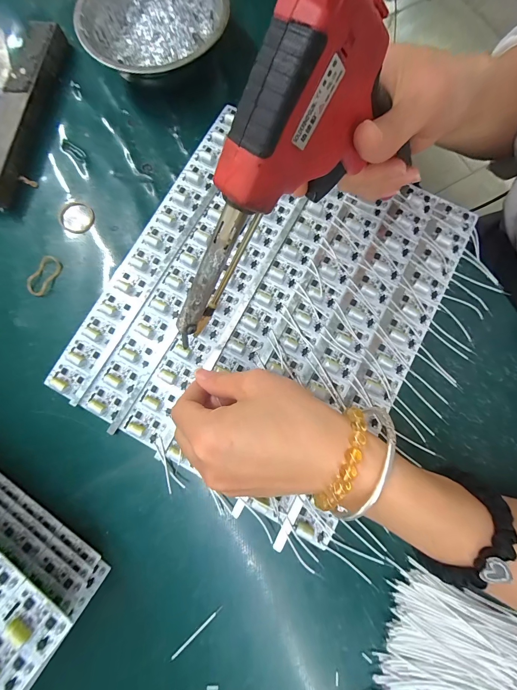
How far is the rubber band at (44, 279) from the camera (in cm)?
25.2
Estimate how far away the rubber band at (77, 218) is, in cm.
26.1
